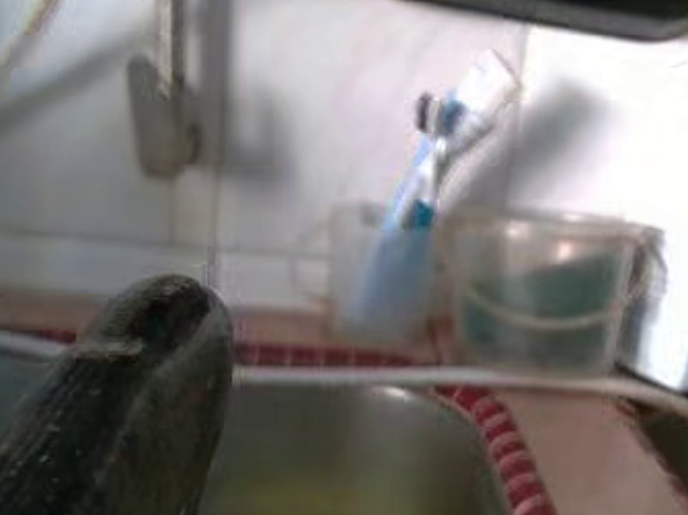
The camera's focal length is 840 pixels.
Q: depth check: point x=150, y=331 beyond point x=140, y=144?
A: nope
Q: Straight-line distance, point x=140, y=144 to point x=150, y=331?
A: 0.400 metres
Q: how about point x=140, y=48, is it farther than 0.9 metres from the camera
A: nope
